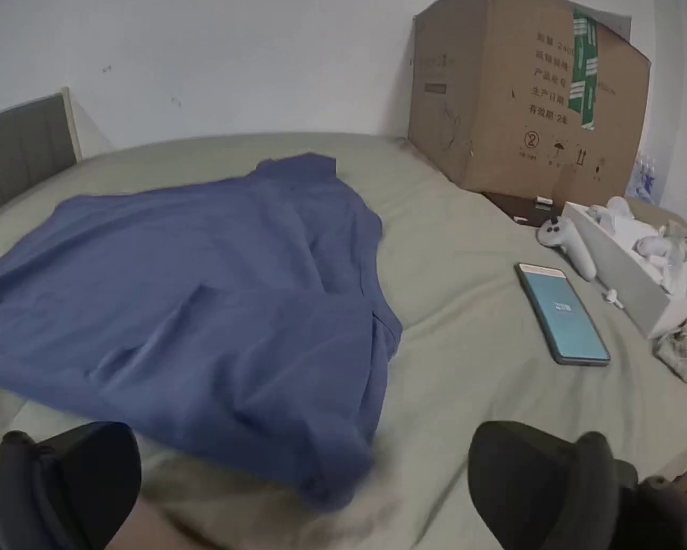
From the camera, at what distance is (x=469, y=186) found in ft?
2.07

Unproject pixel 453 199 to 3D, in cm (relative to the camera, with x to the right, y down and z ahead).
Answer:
(21.6, -14.6, 55.7)

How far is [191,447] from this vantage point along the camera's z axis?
0.544 ft

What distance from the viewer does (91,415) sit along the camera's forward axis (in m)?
0.16

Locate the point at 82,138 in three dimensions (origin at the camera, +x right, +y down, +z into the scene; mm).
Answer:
(-1197, -668, 958)

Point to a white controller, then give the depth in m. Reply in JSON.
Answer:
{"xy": [565, 242], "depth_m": 0.411}

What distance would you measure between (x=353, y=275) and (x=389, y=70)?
40.18 inches

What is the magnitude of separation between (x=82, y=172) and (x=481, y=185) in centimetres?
122.8

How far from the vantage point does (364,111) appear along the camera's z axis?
1060 millimetres

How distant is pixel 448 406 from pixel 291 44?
118.5cm

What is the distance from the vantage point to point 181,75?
2.961 feet

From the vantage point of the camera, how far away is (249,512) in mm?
133

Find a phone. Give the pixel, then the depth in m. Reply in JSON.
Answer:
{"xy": [561, 313], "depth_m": 0.298}

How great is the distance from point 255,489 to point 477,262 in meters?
0.35

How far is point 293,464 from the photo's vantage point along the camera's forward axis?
0.16m

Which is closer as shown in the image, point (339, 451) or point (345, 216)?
point (339, 451)

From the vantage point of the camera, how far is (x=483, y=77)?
488mm

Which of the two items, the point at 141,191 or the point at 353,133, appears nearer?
the point at 141,191

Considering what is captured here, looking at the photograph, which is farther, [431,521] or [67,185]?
[67,185]
